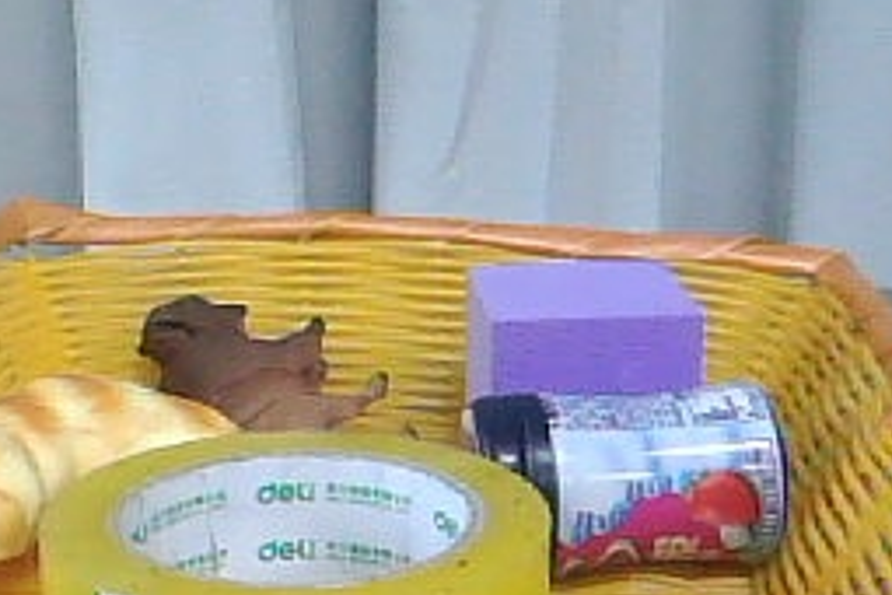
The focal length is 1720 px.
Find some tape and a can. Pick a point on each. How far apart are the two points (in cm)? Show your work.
Tape: pixel (327, 533), depth: about 40.6 cm
Can: pixel (676, 474), depth: about 42.8 cm
Difference in the image plane: about 8.7 cm
Depth difference = 42.8 - 40.6 = 2.2 cm
Straight-line distance = sqrt(difference in the image plane^2 + depth difference^2) = sqrt(8.7^2 + 2.2^2) = 9.0 cm
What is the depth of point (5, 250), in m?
0.544
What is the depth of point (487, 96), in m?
0.706
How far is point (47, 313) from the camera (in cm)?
54.7
